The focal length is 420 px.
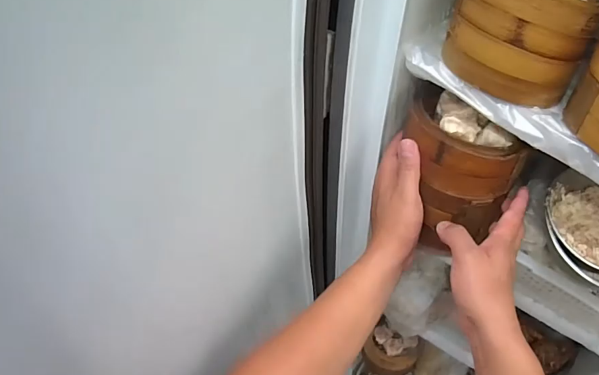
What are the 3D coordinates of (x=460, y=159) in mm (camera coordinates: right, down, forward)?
(159, -30, 393)

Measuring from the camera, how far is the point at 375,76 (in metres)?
0.436

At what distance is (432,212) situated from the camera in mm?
465

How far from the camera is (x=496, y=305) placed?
0.331m

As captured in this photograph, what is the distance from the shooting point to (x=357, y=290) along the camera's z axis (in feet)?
1.367

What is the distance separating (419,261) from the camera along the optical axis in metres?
0.643

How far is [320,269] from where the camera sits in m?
0.672

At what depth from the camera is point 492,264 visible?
34.3cm

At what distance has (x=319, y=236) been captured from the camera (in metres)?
0.618

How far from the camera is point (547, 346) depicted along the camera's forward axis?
0.601 meters
